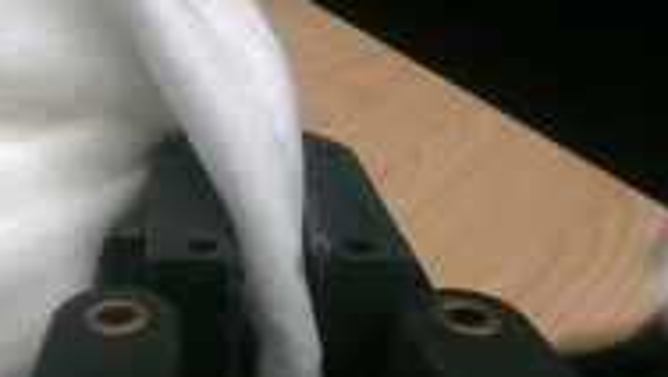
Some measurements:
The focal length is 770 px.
Compared with the surface at x=83, y=183, is the surface at x=481, y=126 closer to the camera? Yes or no?
Answer:
no
Could you tell me how far apart the surface at x=534, y=364 and the surface at x=225, y=83 really are in metres?
Answer:
about 0.046 m
In this picture, how far from the camera is the surface at x=5, y=325 in metres?
Answer:
about 0.099 m
Give me the depth of the surface at x=225, y=83. (Unit: metres)
Answer:
about 0.092 m
I want to know how far the surface at x=509, y=257 is from the camera. (Unit: metres)
Answer:
about 0.465 m
